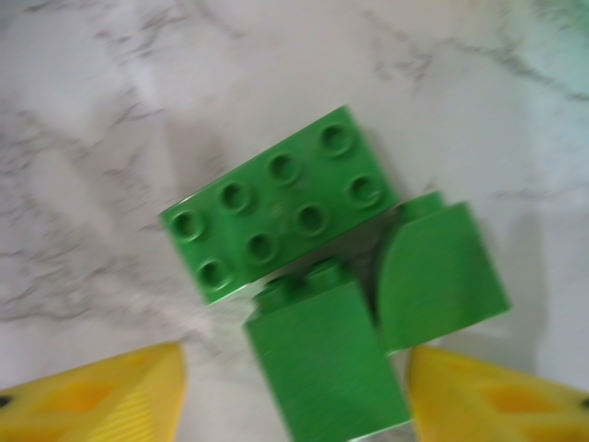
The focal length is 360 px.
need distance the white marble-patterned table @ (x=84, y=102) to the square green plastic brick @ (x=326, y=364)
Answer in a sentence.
My estimate is 121 millimeters.

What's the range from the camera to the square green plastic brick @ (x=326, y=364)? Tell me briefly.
Approximately 90 millimeters.

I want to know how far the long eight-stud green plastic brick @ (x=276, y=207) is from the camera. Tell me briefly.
Approximately 101 millimeters.

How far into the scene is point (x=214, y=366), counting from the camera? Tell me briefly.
Around 128 millimeters.

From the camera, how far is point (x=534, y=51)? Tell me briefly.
About 112 millimeters.

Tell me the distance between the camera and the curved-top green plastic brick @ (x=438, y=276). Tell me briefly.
Looks like 87 millimeters.

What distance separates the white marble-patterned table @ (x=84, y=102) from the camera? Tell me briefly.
Maybe 129 millimeters.

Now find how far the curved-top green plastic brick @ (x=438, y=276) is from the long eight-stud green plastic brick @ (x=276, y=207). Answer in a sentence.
It comes to 46 millimeters.

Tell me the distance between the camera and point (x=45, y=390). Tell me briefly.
66 millimeters from the camera.

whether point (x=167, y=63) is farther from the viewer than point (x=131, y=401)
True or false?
True.

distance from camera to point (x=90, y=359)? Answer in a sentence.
It's roughly 133 millimeters from the lens.

